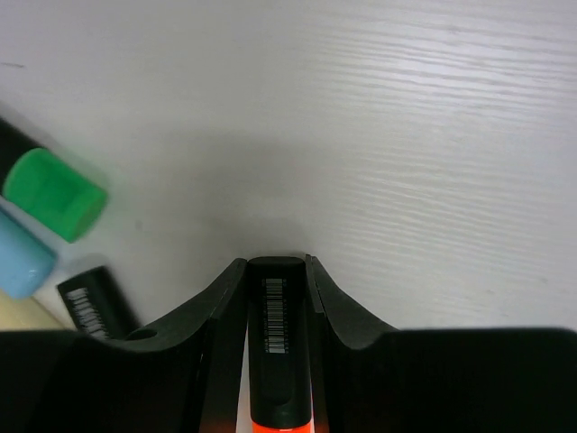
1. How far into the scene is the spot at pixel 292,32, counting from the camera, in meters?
0.132 m
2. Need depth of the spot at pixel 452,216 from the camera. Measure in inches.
5.6 in
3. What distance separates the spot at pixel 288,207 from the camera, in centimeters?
14.8 cm
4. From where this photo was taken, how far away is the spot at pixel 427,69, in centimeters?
13.1 cm
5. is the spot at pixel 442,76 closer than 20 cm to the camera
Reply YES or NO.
YES
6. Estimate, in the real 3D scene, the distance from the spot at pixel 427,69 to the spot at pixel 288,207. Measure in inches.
2.9 in
